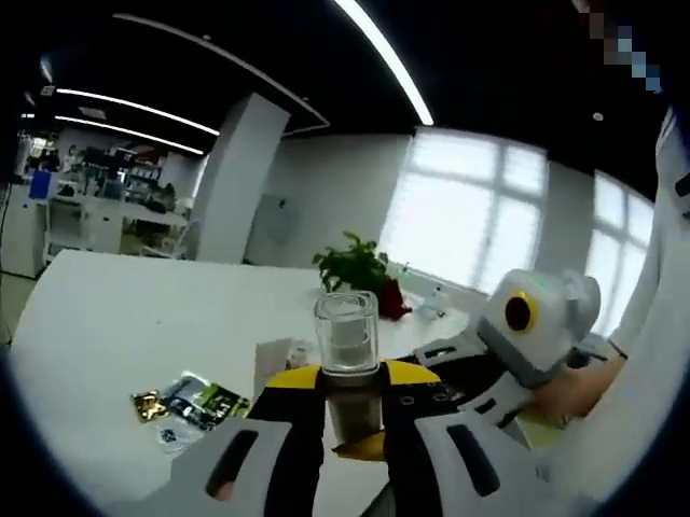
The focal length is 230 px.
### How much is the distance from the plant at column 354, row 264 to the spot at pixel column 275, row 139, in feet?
8.9 ft

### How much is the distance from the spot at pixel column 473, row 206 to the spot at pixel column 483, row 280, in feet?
2.7 ft

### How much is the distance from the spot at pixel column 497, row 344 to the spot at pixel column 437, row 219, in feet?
8.3 ft

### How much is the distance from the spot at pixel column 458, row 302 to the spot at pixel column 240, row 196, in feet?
9.8 ft

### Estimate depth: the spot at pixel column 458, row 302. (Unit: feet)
7.2 ft

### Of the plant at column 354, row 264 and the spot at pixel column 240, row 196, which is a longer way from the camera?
the spot at pixel column 240, row 196

